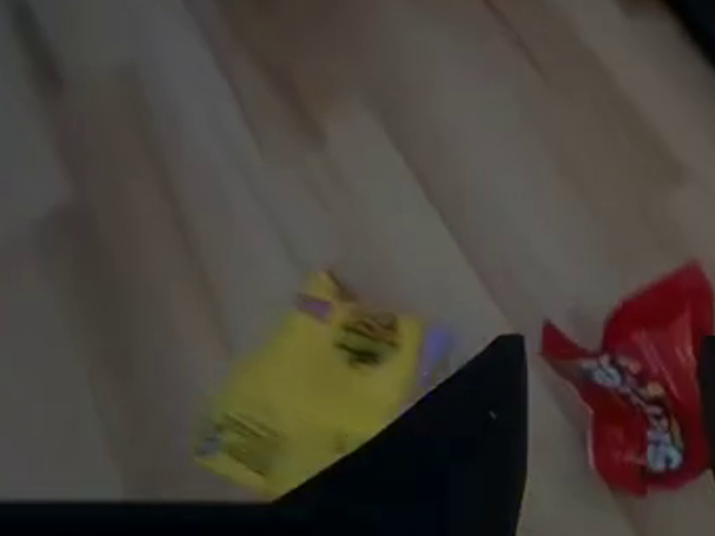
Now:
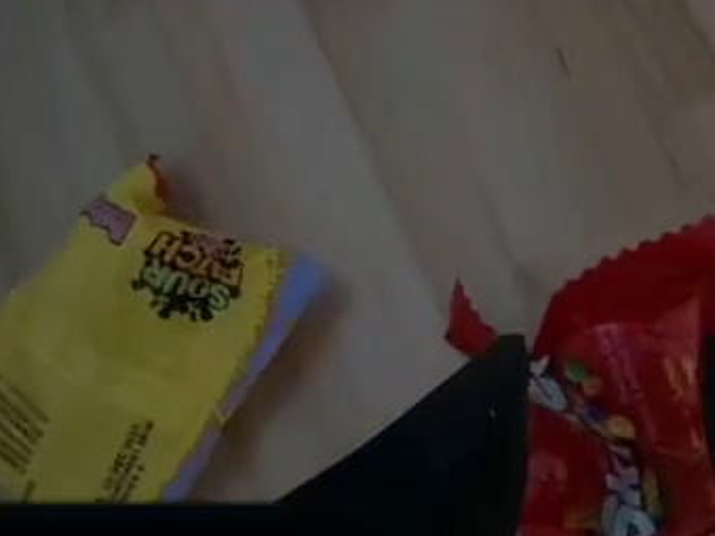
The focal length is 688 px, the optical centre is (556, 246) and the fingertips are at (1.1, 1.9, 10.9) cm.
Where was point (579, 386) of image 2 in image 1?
[627, 368]
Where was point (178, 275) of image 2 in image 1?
[362, 338]
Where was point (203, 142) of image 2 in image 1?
[347, 251]
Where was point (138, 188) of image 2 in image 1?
[328, 286]
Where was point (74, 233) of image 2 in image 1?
[294, 319]
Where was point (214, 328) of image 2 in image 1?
[385, 369]
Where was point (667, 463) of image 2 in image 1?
[683, 412]
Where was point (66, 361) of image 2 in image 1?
[295, 403]
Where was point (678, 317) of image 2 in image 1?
[678, 323]
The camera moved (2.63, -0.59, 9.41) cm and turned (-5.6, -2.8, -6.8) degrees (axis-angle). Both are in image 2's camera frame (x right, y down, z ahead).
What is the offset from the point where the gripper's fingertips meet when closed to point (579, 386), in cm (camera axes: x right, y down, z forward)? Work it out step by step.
Match in image 1: (627, 368)
Lens distortion: small
With the camera's turn undone = (627, 368) rotated by (5.6, 2.8, 6.8) degrees = (649, 310)
Disparity in y = 310 - 386 = -76 px
Pixels from centre = 310 - 246 = 64 px
Depth = (focal length * move down - pixels from centre * move ahead) / disparity = (688 * (-0.59) - 64 * 9.41) / (-76) = (-405.92 - 602.24) / (-76) = -1008.16 / (-76) = 13.3 cm
Right of the camera = (x - centre x) * depth / focal length = (579 - 556) * 13.3 / 688 = 0.4 cm
Down from the camera = (y - centre y) * depth / focal length = (386 - 246) * 13.3 / 688 = 2.7 cm
Offset = (right, down, depth) - fingertips = (0.4, 2.7, 13.3) - (1.1, 1.9, 10.9) = (-0.7, 0.8, 2.4) cm
If I closed now, would that point be between the fingertips? no
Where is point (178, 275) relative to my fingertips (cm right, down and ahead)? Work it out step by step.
Match in image 1: (362, 338)
Lens distortion: small
With the camera's turn undone = (362, 338) rotated by (5.6, 2.8, 6.8) degrees = (394, 249)
Disparity in x = 394 - 178 = 216 px
Pixels from centre = 394 - 556 = -162 px
Depth = (focal length * move right - pixels from centre * move ahead) / disparity = (688 * 2.63 - (-162) * 9.41) / 216 = (1809.44 - (-1524.42)) / 216 = 3333.86 / 216 = 15.4 cm
Right of the camera = (x - centre x) * depth / focal length = (178 - 556) * 15.4 / 688 = -8.5 cm
Down from the camera = (y - centre y) * depth / focal length = (275 - 246) * 15.4 / 688 = 0.6 cm
Offset = (right, down, depth) - fingertips = (-8.5, 0.6, 15.4) - (1.1, 1.9, 10.9) = (-9.6, -1.3, 4.5) cm
If I closed now, would that point be between the fingertips? no
